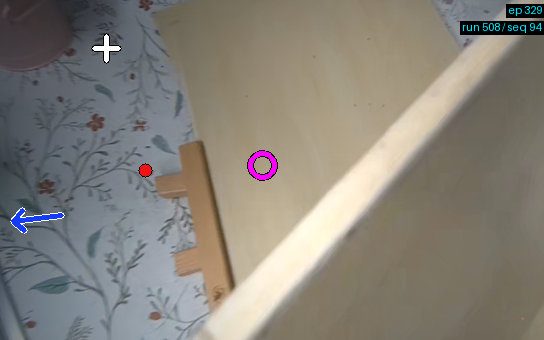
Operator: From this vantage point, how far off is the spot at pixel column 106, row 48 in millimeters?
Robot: 490mm
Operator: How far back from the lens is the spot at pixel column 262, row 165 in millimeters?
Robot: 376mm
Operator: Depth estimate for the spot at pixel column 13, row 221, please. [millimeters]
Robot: 409mm
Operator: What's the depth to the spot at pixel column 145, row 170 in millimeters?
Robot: 427mm
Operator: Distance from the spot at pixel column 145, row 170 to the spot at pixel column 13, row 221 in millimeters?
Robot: 125mm
